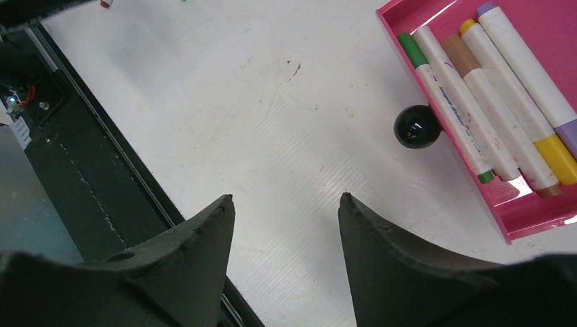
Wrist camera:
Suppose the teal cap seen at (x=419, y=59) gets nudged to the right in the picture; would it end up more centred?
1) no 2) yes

1

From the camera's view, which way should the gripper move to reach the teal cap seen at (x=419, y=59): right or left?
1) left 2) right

2

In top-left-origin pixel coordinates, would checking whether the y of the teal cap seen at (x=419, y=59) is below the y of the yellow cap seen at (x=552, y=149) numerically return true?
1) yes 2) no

1

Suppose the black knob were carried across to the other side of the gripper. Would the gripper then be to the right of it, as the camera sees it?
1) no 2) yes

2

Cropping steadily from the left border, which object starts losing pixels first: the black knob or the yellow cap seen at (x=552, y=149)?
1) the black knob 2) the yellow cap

1

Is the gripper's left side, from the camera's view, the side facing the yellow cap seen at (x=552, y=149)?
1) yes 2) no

2

